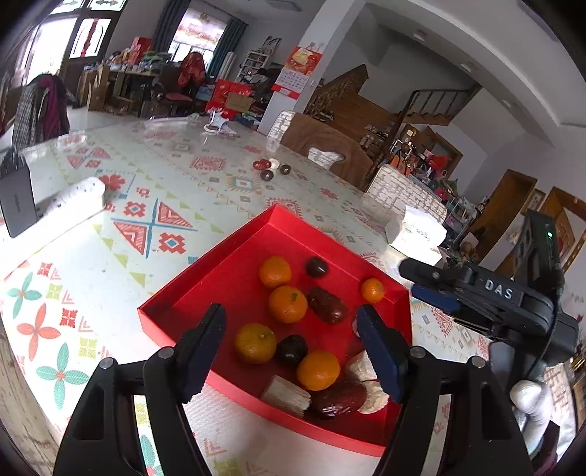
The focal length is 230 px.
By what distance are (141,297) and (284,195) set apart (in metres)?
0.33

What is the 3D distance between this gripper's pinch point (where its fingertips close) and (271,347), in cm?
5.0

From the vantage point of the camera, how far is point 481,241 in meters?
2.75

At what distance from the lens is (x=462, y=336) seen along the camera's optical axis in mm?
338

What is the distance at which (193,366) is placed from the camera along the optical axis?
6.7cm

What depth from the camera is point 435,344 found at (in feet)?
0.93

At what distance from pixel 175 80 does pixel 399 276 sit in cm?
366.9

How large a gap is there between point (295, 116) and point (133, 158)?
0.77 meters

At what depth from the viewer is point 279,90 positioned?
2158mm

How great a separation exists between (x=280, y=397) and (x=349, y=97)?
15.646 feet

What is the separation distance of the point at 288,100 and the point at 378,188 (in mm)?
1960

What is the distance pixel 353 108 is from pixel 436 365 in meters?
4.48

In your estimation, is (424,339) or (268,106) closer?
(424,339)

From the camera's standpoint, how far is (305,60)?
73.71 inches

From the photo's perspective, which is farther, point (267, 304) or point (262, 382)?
point (267, 304)

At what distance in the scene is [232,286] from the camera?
215 mm

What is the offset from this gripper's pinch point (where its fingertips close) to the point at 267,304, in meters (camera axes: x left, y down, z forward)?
(0.024, 0.022, 0.088)

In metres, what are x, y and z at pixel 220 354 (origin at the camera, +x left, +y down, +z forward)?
(0.057, 0.086, 0.158)

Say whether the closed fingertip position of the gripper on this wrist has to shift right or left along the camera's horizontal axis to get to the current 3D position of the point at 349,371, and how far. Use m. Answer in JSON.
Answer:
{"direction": "right", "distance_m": 0.054}

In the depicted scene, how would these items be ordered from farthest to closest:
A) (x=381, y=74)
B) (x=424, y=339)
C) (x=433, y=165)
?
(x=381, y=74) → (x=433, y=165) → (x=424, y=339)

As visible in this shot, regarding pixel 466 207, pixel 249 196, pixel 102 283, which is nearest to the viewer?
pixel 102 283

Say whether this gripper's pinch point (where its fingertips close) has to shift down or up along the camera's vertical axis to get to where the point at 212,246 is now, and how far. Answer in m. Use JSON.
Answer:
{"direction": "up", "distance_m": 0.035}

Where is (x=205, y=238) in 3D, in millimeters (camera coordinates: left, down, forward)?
(102, -9, 252)

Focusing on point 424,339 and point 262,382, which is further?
point 424,339

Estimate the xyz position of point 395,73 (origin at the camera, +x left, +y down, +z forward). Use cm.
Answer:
(-216.8, -366.3, 334.2)

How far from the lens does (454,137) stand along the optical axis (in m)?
3.41

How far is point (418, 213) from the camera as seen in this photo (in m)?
0.46
